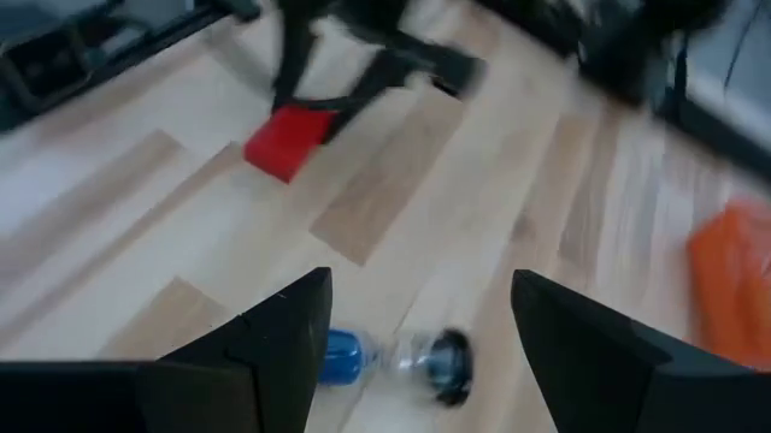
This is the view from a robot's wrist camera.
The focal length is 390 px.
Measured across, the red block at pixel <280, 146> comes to 3.4 centimeters.
